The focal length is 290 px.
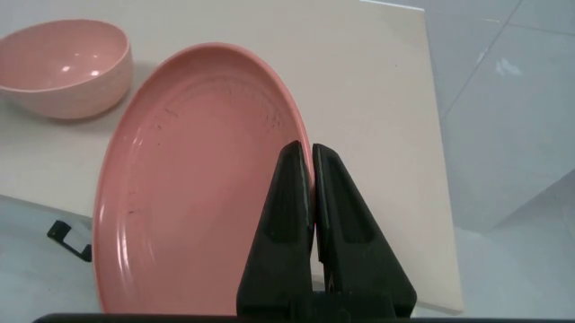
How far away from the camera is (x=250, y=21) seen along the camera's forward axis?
629 mm

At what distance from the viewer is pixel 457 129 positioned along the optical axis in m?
0.834

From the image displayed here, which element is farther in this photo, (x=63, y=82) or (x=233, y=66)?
(x=63, y=82)

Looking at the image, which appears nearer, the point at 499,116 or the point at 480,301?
the point at 499,116

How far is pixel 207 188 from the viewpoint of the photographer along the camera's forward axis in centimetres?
17.5

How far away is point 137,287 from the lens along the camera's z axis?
0.585 feet

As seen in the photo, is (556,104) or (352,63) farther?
(556,104)

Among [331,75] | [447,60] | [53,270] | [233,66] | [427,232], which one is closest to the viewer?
[233,66]

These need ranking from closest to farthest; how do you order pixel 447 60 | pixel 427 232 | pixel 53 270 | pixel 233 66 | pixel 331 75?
pixel 233 66, pixel 427 232, pixel 331 75, pixel 447 60, pixel 53 270

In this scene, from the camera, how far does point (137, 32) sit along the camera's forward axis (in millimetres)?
555

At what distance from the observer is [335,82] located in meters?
0.509

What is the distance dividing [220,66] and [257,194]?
0.076m

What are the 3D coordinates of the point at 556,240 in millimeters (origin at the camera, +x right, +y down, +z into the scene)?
(1123, 346, 1197)

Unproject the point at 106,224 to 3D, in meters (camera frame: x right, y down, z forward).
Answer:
(-0.117, 0.044, 0.192)

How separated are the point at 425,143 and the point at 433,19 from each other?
0.361 m

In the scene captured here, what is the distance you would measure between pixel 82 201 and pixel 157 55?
0.294 metres

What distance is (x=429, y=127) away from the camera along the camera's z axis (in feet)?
1.463

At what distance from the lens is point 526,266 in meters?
1.129

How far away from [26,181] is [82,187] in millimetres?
62

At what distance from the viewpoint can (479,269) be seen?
1.113 m

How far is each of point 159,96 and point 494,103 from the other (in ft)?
2.738

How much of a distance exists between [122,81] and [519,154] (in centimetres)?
101.5

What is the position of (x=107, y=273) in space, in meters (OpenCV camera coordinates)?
(-0.111, 0.072, 0.182)
